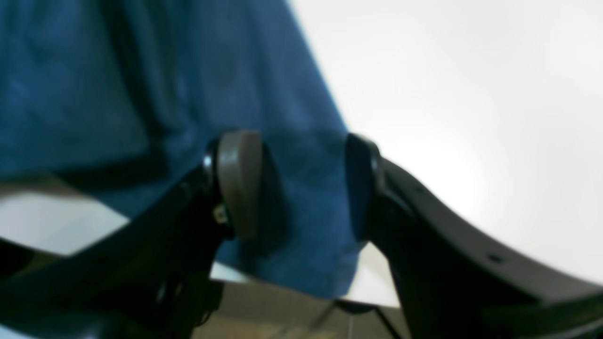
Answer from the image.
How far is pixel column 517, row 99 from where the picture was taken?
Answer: 13.5 cm.
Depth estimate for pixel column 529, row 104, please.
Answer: 13.6 cm.
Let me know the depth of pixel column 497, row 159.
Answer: 13.5 cm.
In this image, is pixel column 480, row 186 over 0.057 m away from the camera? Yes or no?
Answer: Yes.
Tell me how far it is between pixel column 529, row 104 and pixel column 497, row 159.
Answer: 3.5 cm.
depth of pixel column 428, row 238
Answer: 6.4 cm.
